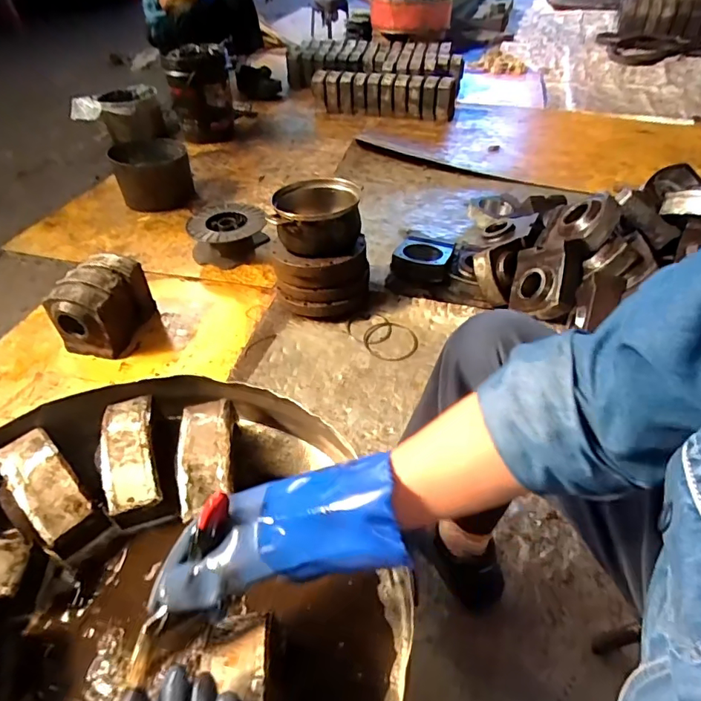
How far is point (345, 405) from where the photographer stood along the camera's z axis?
40.24 inches

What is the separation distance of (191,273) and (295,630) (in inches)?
42.03

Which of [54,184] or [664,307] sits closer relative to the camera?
[664,307]

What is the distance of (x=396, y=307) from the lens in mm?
1168

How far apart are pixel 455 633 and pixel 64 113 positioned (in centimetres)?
223.1

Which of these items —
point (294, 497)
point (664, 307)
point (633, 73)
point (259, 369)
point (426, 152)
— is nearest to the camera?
point (664, 307)

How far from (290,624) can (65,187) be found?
2152 mm

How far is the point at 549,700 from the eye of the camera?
0.681m

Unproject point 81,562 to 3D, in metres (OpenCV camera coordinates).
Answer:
(-0.292, 0.230, 0.537)

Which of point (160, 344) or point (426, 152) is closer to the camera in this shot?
point (160, 344)

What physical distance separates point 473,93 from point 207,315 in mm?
1224

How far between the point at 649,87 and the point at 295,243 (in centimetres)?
177.8

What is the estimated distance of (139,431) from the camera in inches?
22.57

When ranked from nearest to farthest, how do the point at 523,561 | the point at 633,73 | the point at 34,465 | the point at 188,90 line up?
the point at 34,465
the point at 523,561
the point at 188,90
the point at 633,73

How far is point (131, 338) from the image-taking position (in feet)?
3.953

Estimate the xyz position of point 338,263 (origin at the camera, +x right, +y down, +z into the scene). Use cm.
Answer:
(-2.7, -18.9, 108.0)

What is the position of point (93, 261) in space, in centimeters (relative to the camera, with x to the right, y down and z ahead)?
(-61.0, -21.3, 117.8)

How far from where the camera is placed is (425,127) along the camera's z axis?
1606 mm

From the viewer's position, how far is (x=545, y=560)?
0.809 m

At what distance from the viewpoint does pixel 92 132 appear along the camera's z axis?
2.023 m

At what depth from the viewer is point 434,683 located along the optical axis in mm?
689

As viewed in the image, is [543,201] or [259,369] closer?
[259,369]

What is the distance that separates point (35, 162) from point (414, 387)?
1866 millimetres
